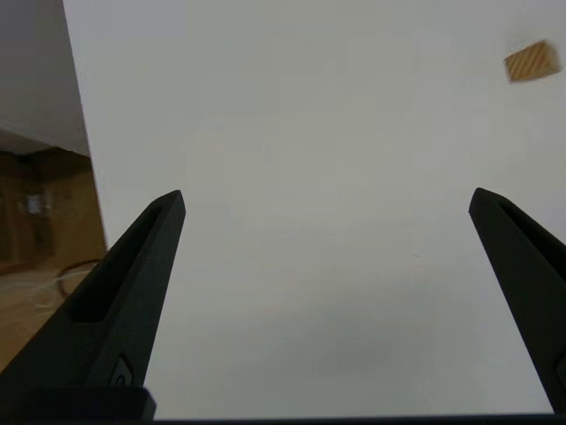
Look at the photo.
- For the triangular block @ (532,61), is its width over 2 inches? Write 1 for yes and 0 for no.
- 0
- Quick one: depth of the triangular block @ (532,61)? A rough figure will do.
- Somewhere near 35 centimetres.
